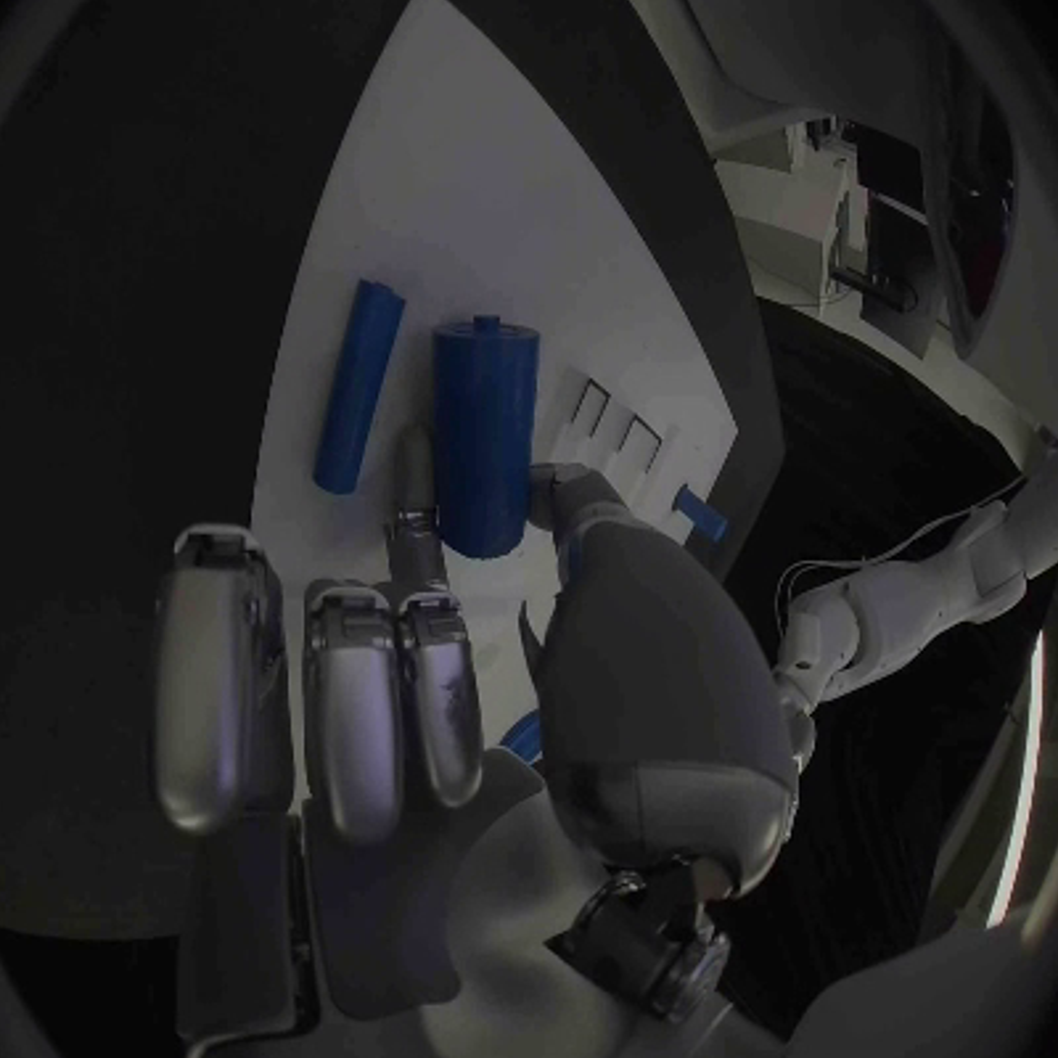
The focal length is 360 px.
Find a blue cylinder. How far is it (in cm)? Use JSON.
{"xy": [485, 374], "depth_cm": 9.8}
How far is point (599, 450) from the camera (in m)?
0.171
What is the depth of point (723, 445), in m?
0.309
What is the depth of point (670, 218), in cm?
15.0
